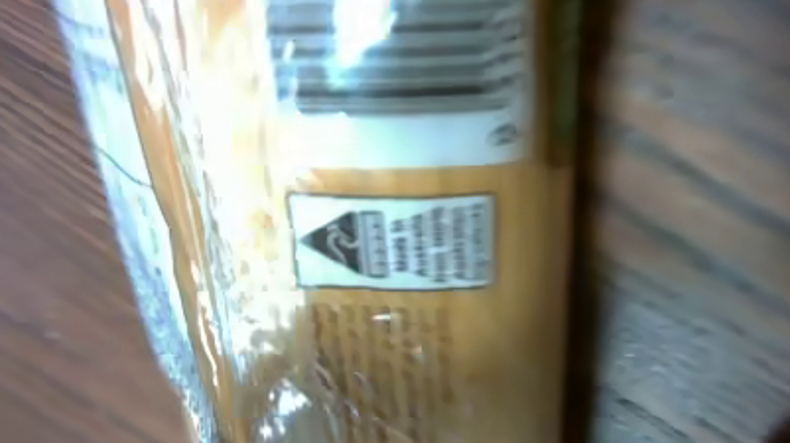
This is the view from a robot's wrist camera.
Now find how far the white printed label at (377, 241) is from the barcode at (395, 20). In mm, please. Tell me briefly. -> Best guess: 24 millimetres.
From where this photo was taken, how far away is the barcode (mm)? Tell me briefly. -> 64 millimetres from the camera.
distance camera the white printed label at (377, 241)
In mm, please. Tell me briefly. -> Approximately 74 millimetres.
